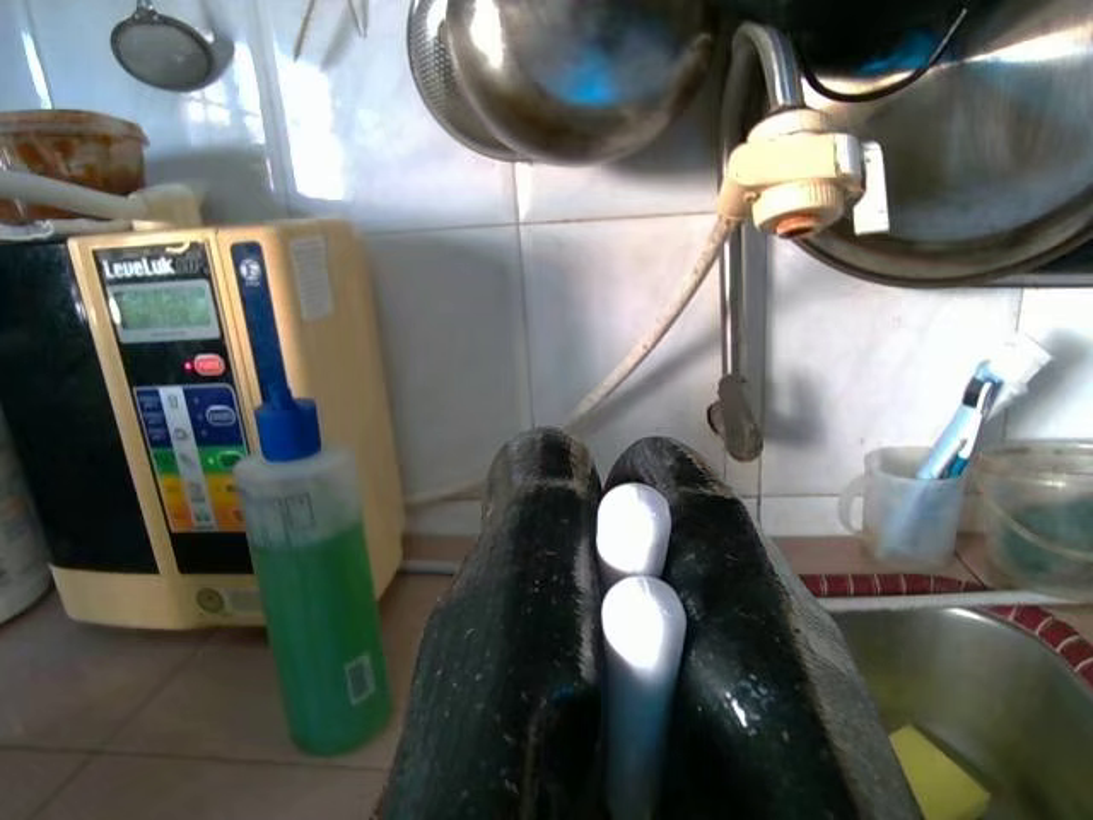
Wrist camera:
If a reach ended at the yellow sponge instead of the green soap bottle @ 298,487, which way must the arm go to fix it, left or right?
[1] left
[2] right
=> 1
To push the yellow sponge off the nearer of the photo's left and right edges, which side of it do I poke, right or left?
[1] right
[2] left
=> 2
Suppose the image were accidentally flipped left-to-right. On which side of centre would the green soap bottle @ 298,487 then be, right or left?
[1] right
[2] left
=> 1
